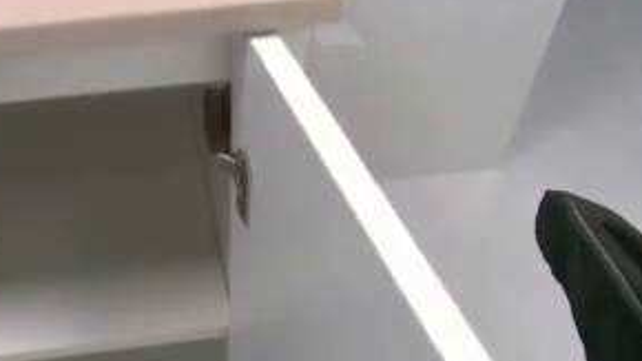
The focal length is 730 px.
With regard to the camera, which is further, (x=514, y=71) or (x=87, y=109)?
(x=514, y=71)

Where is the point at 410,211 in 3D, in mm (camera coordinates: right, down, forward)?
(152, 55, 1320)

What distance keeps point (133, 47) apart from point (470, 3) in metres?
0.890

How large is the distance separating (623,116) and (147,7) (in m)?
1.333

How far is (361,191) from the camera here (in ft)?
1.031

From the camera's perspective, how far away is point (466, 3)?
119.6 centimetres

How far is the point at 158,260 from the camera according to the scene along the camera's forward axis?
2.252 ft

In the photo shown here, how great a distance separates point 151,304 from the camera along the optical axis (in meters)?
0.659

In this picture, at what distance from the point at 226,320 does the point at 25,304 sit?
190 mm

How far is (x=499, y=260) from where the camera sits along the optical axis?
1.269 m

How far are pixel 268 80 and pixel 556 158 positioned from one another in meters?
1.151

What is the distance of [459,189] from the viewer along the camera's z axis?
135.8 cm

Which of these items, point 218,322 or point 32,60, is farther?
point 218,322

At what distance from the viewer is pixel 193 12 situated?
1.260 ft

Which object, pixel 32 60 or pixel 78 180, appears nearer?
pixel 32 60

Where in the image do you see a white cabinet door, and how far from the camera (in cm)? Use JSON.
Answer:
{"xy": [395, 293], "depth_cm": 29.4}

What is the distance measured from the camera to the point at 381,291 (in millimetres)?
308

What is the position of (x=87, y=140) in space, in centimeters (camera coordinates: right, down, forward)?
(-25.9, -4.5, 77.5)
